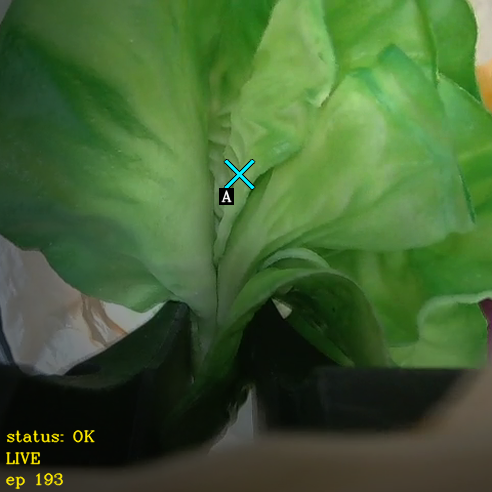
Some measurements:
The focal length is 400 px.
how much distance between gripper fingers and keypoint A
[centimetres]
about 5.6 cm
